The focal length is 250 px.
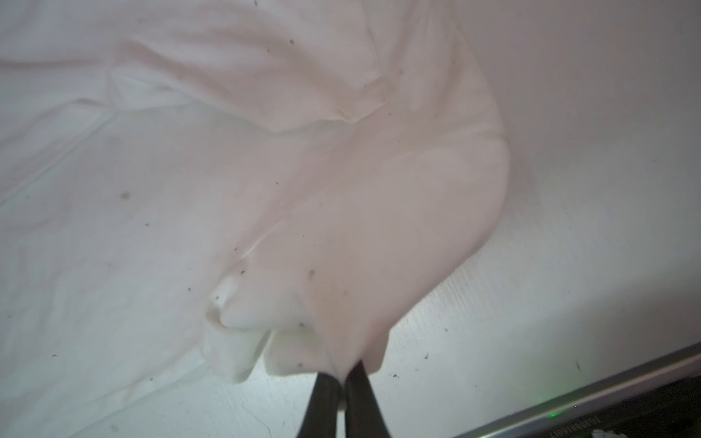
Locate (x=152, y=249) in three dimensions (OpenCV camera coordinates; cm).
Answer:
(-15.5, 2.2, 18.8)

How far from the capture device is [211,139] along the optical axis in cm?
18.1

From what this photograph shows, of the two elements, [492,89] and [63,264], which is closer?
[492,89]

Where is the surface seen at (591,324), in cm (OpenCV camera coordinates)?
(15.8, 6.5, 17.2)

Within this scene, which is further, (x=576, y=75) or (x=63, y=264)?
(x=63, y=264)

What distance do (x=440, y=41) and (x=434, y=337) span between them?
189mm

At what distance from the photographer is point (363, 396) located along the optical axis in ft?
0.23

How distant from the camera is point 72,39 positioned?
180 millimetres

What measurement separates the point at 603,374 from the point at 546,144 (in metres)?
0.16

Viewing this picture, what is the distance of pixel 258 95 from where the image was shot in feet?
0.58

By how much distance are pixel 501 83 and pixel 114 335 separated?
13.30 inches

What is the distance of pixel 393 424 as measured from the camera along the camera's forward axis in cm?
18.4

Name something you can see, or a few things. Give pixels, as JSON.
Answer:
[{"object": "white t-shirt", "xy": [343, 228]}]

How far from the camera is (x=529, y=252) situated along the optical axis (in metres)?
0.17

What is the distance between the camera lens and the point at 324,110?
6.80 inches

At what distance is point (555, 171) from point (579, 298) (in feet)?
0.26

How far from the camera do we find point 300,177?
0.585 feet
